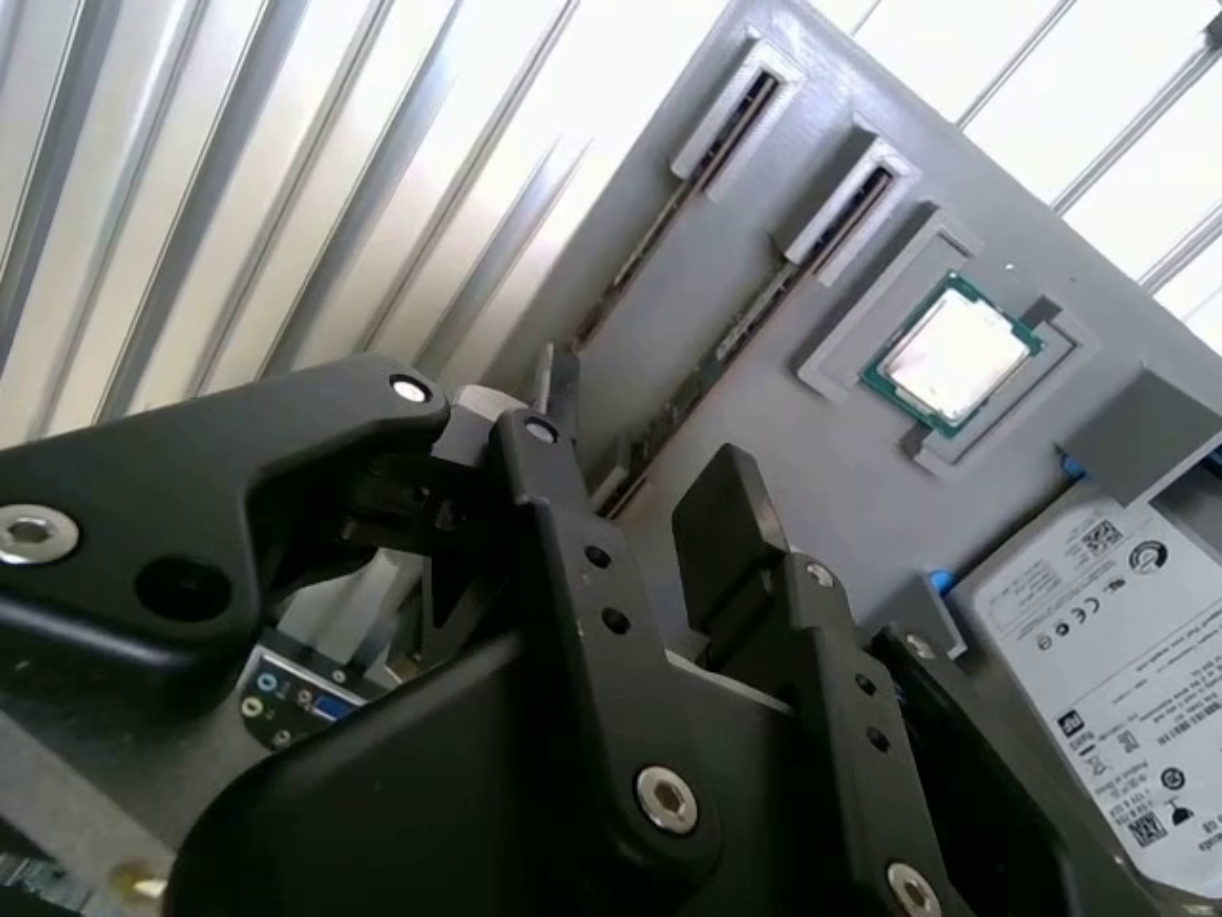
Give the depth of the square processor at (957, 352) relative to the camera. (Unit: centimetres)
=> 21.1 centimetres, roughly.
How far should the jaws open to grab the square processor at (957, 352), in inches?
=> That'd be about 1.4 inches.
